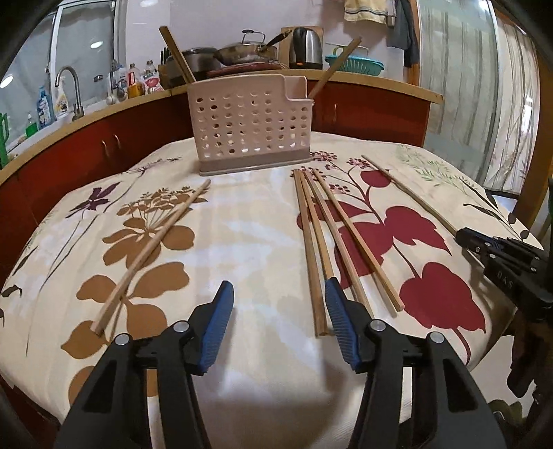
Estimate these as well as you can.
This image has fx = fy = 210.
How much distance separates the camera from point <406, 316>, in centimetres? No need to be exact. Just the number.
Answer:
13
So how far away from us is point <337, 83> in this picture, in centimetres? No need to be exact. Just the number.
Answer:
56
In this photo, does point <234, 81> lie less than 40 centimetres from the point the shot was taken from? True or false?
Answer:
True
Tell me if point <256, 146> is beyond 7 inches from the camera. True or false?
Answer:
True
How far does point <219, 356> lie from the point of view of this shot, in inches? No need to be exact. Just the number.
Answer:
4
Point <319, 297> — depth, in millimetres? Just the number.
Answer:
142
